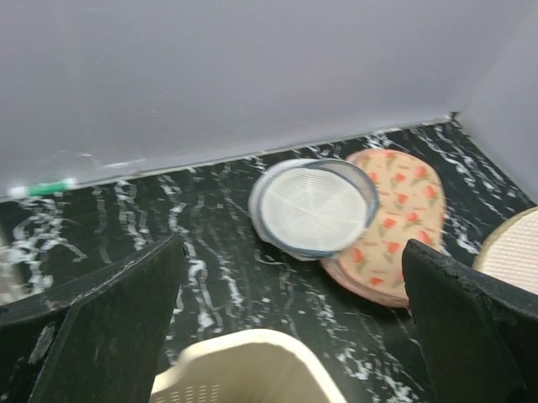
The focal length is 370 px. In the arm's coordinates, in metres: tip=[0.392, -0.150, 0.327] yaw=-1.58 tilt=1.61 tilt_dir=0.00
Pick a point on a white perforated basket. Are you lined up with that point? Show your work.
White perforated basket: pixel (248, 366)
Going straight down, the gripper lands at: (235, 391)
Gap right in the image: about 0.004 m
Gap up in the image: about 0.006 m
Image right, in the arm's axes = (cos(yaw), sin(yaw)) = (cos(-1.58), sin(-1.58)) = (-0.009, -1.000)
Image up, in the arm's axes = (-sin(yaw), cos(yaw)) = (1.000, -0.009)
Move = gap right * image right + gap up * image up = 0.004 * (-0.009, -1.000) + 0.006 * (1.000, -0.009) = (0.006, -0.004) m
Target = tip + move = (0.392, -0.150) + (0.006, -0.004) = (0.398, -0.154) m
Length of the move = sqrt(0.006^2 + (-0.004)^2) = 0.007 m
Lined up (within 0.02 m)? 0.007 < 0.02, so yes
